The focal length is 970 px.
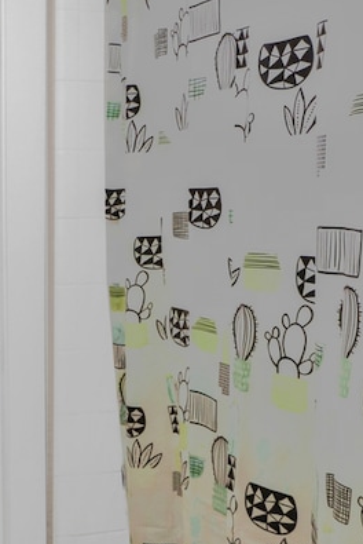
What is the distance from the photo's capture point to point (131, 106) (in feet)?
6.01

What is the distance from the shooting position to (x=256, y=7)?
134 centimetres

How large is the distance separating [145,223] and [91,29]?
693mm

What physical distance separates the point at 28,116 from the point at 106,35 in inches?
13.8

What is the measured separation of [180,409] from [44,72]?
970 millimetres

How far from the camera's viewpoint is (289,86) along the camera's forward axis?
1252mm

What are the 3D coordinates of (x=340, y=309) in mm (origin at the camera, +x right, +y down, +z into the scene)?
(176, 42, 1077)

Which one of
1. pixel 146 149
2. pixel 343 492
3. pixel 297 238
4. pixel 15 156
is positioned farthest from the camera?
pixel 15 156

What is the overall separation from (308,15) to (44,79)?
1145mm

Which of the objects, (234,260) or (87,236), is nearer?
(234,260)

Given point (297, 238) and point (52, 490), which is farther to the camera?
point (52, 490)

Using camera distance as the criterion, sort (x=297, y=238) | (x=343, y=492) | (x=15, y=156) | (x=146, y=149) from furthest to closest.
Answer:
(x=15, y=156) > (x=146, y=149) > (x=297, y=238) > (x=343, y=492)

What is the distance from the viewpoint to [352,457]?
1.04m

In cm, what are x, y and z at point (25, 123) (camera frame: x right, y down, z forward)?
(-36, -34, 223)

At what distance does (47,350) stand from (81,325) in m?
0.11

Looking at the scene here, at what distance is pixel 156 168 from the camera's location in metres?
1.71

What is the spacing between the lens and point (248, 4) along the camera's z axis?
1.36 m

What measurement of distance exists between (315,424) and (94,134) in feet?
4.16

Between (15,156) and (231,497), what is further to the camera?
(15,156)

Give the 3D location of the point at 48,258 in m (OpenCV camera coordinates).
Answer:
(-0.32, -0.03, 2.31)

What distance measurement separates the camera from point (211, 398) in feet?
4.96

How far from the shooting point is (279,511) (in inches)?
50.6

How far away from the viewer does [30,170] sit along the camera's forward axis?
2241mm
